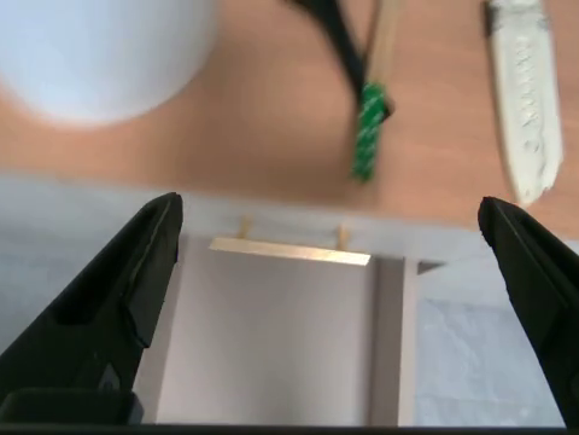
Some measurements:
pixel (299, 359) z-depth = 63.4 cm.
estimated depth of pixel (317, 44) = 30.0 cm.
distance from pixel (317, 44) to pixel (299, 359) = 49.1 cm.
